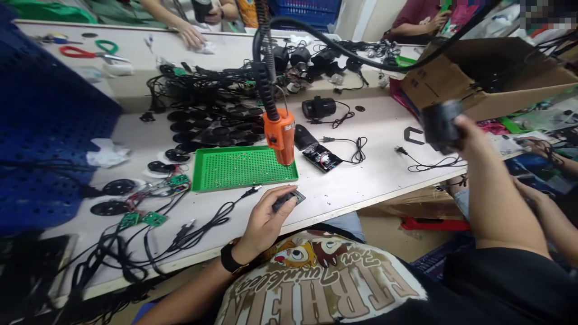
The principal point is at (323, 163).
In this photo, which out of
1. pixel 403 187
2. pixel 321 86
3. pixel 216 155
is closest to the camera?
pixel 216 155

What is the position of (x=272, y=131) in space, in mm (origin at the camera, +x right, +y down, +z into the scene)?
(-57, -48, 163)

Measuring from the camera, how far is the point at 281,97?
55.9cm

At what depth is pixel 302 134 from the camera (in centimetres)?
46.0

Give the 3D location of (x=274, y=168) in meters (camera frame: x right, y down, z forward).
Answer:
(-0.138, 0.017, 0.416)

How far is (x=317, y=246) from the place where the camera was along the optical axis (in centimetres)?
23.7

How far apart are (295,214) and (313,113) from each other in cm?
41.7

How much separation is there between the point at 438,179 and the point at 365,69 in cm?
79.6

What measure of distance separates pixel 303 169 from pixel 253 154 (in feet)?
0.512

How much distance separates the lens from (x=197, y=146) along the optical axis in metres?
0.420

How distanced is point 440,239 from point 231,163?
1548mm

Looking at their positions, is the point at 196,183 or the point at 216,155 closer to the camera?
the point at 196,183

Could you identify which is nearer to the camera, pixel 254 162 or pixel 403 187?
pixel 254 162

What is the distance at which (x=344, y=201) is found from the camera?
0.414 meters

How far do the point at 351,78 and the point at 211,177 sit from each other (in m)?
0.821

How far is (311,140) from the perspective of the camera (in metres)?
0.462

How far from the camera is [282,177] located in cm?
40.9

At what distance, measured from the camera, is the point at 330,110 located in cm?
51.0

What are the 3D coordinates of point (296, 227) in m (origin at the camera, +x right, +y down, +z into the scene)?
(-0.062, 0.202, 0.352)

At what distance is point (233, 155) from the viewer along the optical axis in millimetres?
420

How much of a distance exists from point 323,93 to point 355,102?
0.154 meters

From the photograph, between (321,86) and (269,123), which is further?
(321,86)

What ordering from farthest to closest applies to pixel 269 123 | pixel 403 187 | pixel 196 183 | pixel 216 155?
pixel 403 187 → pixel 216 155 → pixel 196 183 → pixel 269 123
